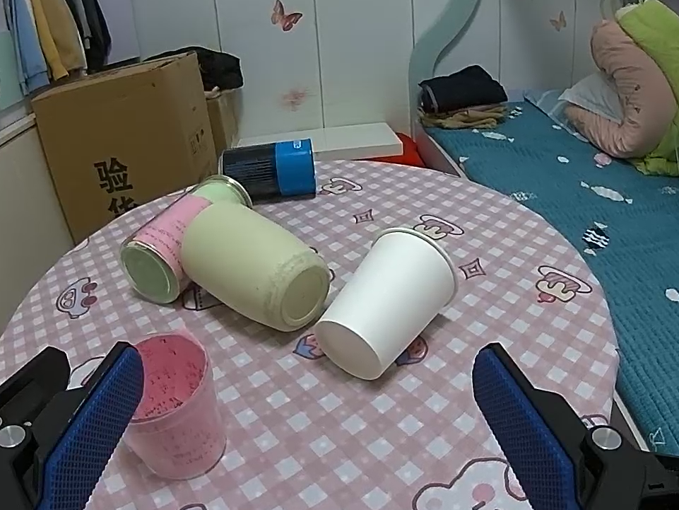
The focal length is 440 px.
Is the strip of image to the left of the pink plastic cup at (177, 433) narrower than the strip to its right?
yes

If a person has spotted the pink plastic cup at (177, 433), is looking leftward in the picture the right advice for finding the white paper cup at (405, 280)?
no

